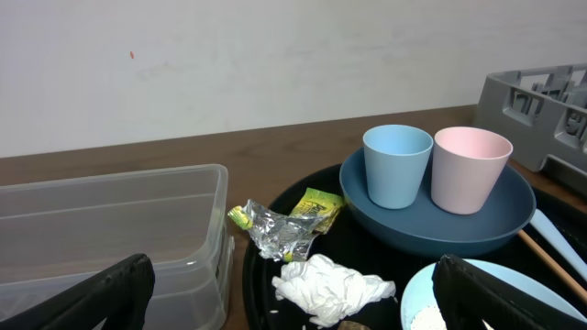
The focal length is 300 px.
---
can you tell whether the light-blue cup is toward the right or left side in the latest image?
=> right
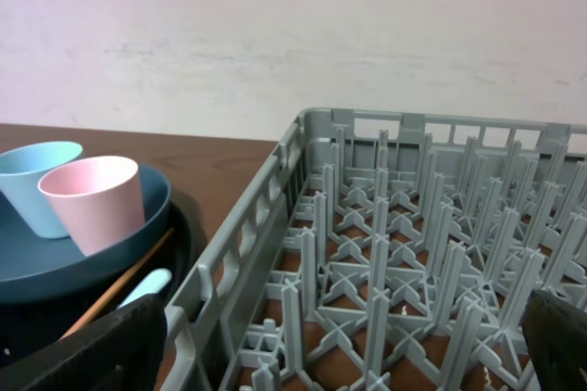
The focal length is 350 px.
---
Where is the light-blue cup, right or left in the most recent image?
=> left
